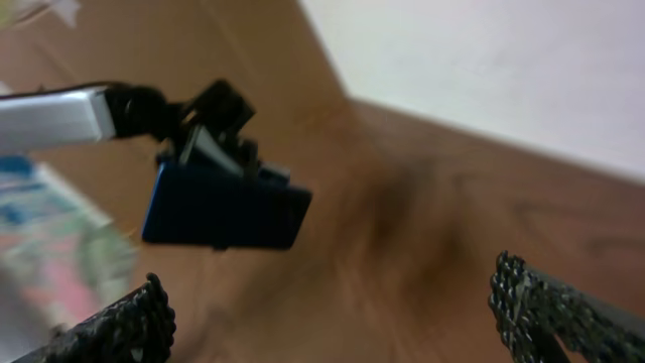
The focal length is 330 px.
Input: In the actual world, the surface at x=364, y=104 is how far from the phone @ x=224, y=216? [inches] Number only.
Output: 29.0
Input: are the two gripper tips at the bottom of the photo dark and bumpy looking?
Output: yes, both tips are dark with a bumpy texture.
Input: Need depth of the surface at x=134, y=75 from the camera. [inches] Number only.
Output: 34.1
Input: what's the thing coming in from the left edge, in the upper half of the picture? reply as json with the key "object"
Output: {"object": "a silver arm with a black joint and a dark flat rectangular piece on its end, like a phone in a holder"}
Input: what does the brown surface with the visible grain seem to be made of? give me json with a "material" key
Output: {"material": "wood"}
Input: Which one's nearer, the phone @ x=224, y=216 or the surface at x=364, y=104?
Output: phone @ x=224, y=216
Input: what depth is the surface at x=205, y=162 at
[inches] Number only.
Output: 13.8
